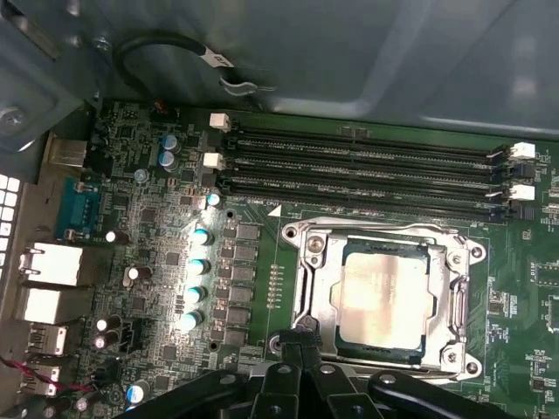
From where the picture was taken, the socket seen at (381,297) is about 16.7 cm away.
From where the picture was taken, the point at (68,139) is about 17.3 cm away.
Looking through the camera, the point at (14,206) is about 14.6 cm away.
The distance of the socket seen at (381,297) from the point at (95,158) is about 15.7 cm.
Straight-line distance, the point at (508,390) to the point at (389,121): 14.7 cm.
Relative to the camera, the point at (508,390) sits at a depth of 16.7 cm.
